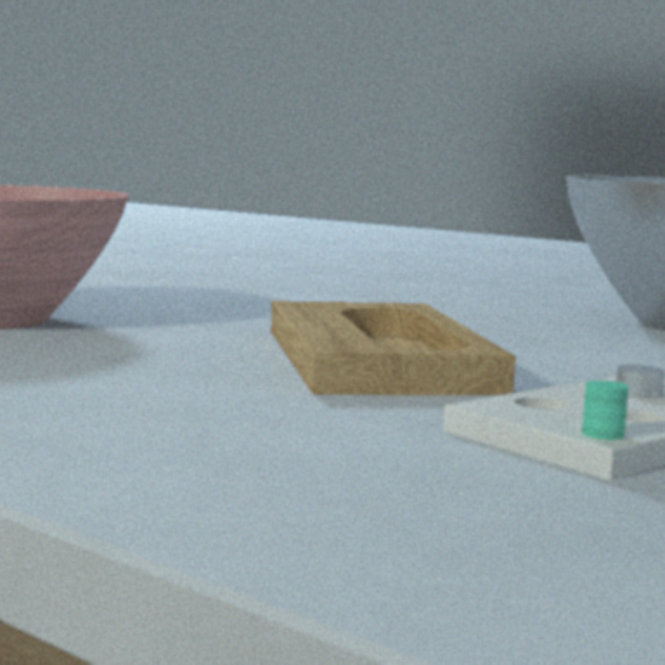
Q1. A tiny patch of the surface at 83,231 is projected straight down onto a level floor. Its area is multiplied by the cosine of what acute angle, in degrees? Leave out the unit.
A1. 64

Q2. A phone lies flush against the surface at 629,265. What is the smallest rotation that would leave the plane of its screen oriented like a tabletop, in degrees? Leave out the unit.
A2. 57

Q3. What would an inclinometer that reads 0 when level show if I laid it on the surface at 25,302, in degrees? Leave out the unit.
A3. 50

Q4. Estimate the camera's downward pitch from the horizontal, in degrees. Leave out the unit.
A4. 10

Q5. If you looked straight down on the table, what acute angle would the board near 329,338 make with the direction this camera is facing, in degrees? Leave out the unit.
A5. 10

